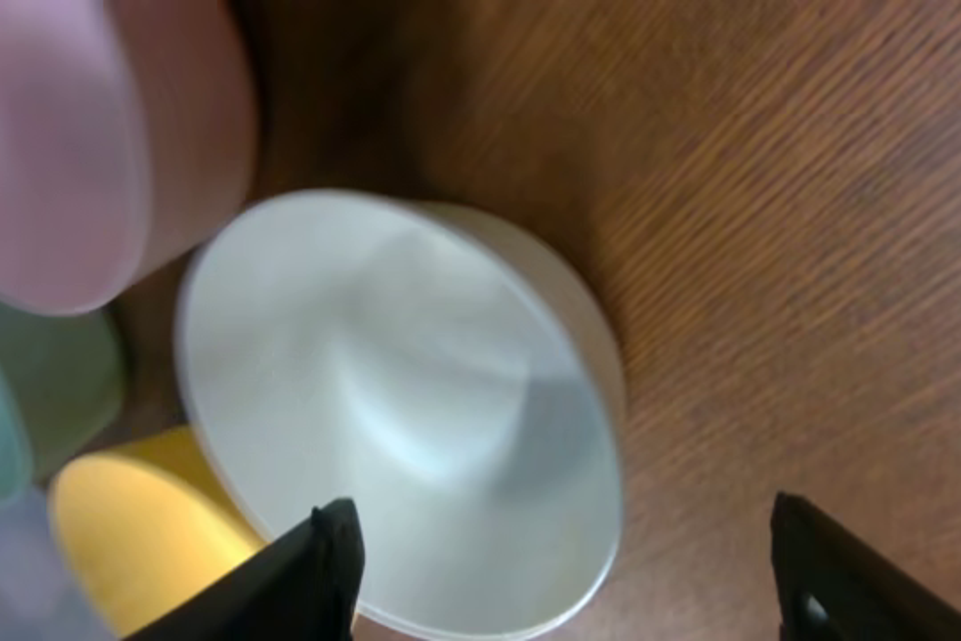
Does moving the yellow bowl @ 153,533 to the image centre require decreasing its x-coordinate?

no

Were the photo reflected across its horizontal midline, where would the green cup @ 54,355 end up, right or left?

left

